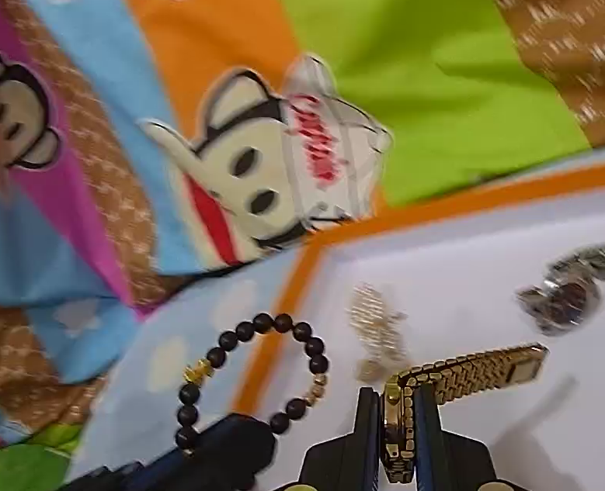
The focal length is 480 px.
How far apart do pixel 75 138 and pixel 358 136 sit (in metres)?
0.39

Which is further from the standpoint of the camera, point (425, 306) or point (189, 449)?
point (425, 306)

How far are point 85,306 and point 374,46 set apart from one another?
498 millimetres

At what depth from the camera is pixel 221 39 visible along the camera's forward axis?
0.39 meters

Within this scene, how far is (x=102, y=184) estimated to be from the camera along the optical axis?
22.18 inches

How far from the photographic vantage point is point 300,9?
351mm

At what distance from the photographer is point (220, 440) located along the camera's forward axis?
0.14 metres

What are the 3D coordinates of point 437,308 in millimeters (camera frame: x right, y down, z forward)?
(68, 32, 235)

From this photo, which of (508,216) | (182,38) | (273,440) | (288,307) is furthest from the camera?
(182,38)

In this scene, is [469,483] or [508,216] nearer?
[469,483]

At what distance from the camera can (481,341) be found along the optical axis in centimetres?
20.5

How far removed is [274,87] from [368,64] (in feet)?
0.28

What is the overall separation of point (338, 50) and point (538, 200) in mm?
203

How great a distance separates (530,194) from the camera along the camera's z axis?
218 millimetres

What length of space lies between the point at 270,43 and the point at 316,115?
73mm

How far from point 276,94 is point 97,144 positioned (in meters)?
0.28

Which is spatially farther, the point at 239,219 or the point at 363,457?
the point at 239,219

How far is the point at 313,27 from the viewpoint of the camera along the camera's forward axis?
350 millimetres

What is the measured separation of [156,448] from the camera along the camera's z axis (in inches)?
12.30

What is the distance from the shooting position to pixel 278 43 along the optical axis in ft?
1.21

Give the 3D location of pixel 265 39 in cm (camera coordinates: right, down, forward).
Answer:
(-3.6, -17.0, 37.3)

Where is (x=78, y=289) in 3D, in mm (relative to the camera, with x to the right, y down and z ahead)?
(-301, 52, 592)

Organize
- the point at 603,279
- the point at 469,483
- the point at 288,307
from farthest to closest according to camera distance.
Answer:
the point at 288,307
the point at 603,279
the point at 469,483
